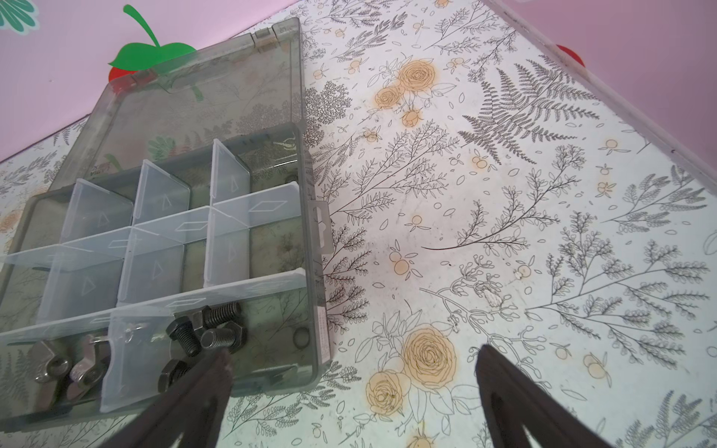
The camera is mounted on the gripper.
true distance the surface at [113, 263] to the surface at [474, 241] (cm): 35.3
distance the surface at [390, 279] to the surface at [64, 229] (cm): 29.4
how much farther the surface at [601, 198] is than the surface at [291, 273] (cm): 3.5
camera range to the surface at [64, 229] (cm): 22.4
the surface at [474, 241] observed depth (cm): 21.1
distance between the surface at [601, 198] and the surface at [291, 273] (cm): 25.0
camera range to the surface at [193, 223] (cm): 22.4
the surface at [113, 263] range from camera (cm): 25.9
